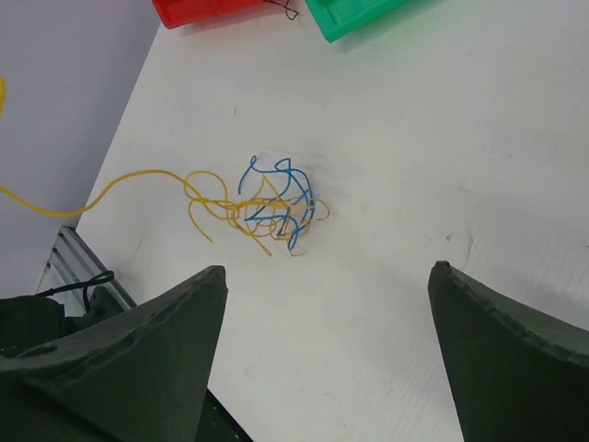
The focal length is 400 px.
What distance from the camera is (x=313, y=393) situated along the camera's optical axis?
0.32 meters

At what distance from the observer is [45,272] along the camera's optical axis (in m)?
0.74

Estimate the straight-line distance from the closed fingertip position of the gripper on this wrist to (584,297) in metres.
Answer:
0.17

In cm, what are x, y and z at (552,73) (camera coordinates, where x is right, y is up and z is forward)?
(17.5, 10.1, 25.4)

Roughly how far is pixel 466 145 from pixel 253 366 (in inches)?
10.49

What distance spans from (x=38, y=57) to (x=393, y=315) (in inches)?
25.53

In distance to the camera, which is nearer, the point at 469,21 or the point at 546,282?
the point at 546,282

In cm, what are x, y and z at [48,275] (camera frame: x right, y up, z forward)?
(-43.3, -9.6, 73.0)

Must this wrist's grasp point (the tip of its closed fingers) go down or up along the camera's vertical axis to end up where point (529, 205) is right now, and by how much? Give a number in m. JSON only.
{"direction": "up", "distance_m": 0.027}

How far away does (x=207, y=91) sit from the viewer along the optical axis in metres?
0.52

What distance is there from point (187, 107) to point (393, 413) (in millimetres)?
448

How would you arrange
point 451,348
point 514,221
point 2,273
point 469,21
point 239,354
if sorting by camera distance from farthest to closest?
point 2,273
point 239,354
point 469,21
point 514,221
point 451,348

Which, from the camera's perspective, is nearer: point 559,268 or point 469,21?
point 559,268

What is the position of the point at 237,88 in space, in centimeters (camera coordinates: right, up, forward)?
(-6.8, 15.8, 47.8)

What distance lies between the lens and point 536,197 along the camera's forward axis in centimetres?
24.5

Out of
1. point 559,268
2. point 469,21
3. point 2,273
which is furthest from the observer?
point 2,273

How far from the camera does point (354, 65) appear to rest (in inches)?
14.53

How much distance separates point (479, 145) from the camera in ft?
0.91

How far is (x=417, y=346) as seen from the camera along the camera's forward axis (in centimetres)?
27.5

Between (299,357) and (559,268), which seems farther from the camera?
(299,357)

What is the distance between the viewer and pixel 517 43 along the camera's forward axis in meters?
0.27

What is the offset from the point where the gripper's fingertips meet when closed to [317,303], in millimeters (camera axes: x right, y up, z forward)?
(9, -53, 189)

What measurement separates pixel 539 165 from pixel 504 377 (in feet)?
0.70

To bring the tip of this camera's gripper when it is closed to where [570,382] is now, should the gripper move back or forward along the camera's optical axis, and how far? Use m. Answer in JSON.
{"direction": "back", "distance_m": 0.090}

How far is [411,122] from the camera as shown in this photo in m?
0.32

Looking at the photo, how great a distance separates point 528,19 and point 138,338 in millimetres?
324

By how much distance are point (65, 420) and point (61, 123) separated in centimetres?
72.6
